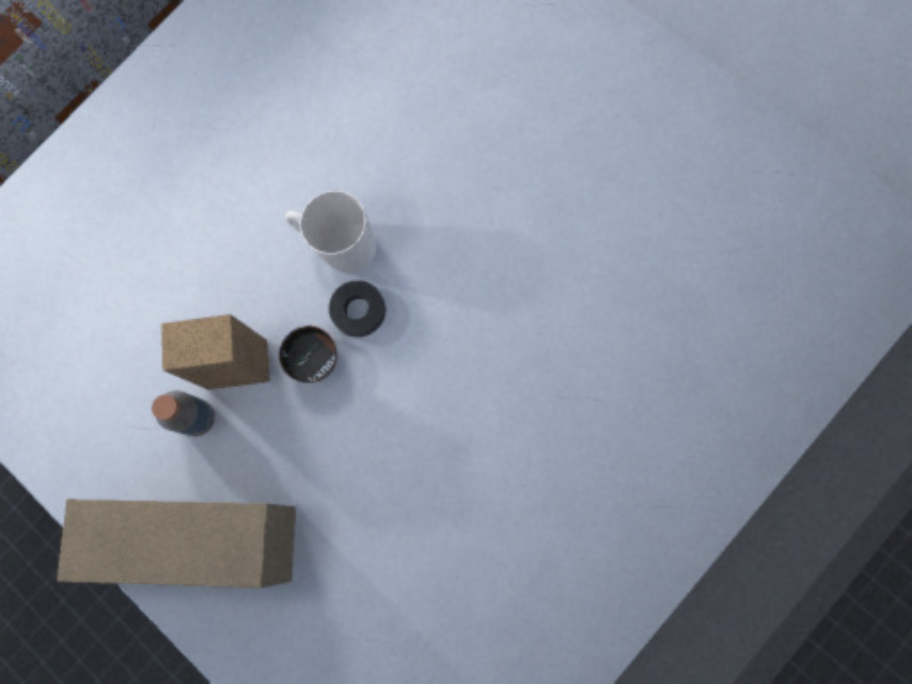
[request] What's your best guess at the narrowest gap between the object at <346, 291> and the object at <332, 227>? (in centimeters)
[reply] 1.4 cm
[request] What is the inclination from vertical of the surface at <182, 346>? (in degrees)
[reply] 90 degrees
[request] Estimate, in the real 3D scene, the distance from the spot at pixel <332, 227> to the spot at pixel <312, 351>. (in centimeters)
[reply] 16.9 cm
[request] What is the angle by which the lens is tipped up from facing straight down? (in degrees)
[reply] 13 degrees
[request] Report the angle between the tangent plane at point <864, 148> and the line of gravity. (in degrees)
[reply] 0 degrees
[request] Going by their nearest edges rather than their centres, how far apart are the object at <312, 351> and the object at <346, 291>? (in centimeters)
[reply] 1.4 cm
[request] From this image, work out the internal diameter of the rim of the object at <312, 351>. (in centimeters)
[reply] 7.1 cm
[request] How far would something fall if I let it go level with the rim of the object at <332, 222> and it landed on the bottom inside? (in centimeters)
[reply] 9.8 cm
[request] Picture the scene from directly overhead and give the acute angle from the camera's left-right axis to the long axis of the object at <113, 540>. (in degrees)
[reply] 1 degree
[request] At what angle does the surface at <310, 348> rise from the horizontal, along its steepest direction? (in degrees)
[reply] 0 degrees
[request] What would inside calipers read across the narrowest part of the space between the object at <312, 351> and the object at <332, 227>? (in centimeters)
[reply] 8.0 cm
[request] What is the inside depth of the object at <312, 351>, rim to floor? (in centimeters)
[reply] 2.4 cm
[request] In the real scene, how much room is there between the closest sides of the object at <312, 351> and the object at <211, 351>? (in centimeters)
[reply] 2.2 cm
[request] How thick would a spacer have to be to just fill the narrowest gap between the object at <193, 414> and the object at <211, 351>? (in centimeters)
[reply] 1.3 cm
